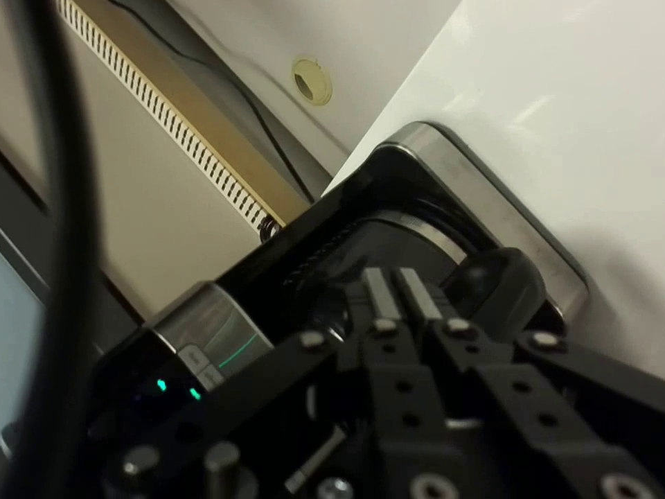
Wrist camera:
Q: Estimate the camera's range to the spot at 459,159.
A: About 39.1cm from the camera.
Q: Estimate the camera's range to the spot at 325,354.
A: About 11.5cm from the camera.
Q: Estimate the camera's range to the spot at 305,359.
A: About 11.2cm from the camera.
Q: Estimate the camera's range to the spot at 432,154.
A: About 38.5cm from the camera.
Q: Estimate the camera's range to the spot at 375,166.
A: About 40.8cm from the camera.
